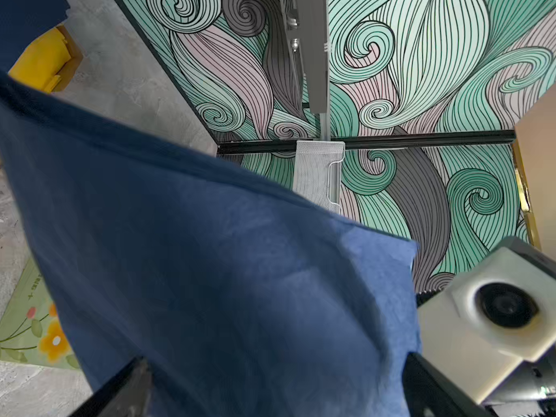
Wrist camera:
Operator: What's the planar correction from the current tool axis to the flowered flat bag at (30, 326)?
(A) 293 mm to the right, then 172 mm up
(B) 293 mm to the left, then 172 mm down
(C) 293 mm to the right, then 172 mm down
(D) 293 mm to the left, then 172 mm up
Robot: (B)
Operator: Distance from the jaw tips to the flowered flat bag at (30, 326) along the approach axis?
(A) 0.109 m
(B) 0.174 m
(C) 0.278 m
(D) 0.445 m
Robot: (B)
